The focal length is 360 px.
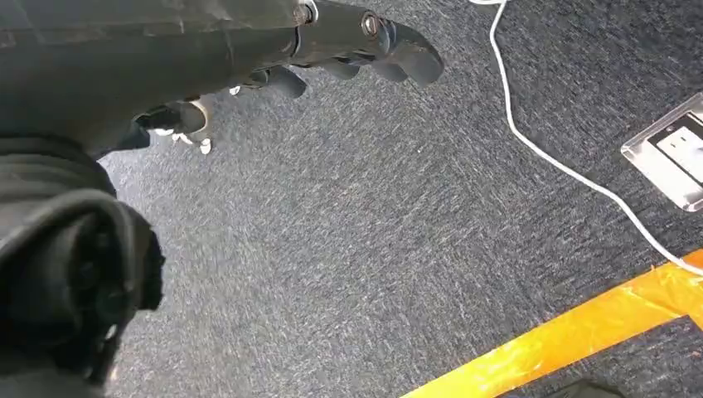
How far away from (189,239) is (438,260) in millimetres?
795

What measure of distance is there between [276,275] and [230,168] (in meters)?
0.344

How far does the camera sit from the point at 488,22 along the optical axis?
0.609 metres

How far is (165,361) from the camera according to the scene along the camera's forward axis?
1086 millimetres

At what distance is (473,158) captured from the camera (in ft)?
1.958

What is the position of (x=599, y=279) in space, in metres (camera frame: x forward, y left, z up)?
(0.475, -0.327, -0.106)

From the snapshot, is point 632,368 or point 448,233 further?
point 448,233

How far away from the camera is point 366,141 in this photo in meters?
0.730

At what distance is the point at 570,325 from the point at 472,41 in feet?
1.584

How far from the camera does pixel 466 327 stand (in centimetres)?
57.5

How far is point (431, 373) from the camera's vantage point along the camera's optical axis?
1.981ft

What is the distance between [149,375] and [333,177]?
37.02 inches

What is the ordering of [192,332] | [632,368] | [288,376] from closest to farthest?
1. [632,368]
2. [288,376]
3. [192,332]

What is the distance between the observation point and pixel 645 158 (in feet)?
1.512

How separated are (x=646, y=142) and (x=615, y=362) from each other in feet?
0.956

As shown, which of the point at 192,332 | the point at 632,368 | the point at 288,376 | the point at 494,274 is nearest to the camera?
the point at 632,368

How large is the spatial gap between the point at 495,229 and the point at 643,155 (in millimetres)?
215

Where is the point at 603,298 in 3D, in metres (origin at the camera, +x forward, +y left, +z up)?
(0.470, -0.329, -0.131)

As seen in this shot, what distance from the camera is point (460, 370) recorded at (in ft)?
1.888

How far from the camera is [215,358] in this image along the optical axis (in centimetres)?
95.2

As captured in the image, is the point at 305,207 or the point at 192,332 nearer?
the point at 305,207

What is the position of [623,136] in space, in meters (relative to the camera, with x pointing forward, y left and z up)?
(0.478, -0.361, 0.088)

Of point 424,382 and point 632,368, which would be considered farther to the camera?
point 424,382
